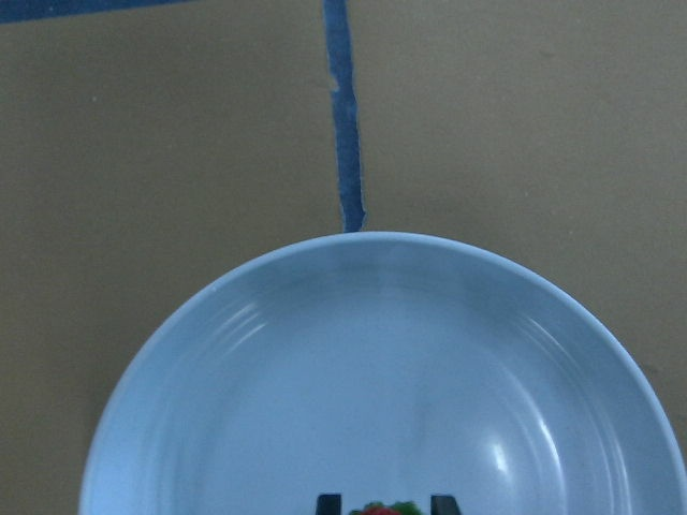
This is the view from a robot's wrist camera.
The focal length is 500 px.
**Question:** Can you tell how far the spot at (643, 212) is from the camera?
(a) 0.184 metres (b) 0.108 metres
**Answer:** a

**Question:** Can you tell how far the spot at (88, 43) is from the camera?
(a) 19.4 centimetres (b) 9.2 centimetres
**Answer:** a

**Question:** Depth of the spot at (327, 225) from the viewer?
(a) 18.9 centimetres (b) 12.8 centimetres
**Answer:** a

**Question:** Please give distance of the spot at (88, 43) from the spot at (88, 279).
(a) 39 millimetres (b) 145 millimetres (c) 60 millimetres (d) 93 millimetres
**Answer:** d

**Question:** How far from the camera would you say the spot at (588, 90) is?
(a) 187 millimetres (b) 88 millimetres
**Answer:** a

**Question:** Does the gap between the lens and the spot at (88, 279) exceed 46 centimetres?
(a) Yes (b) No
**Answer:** b

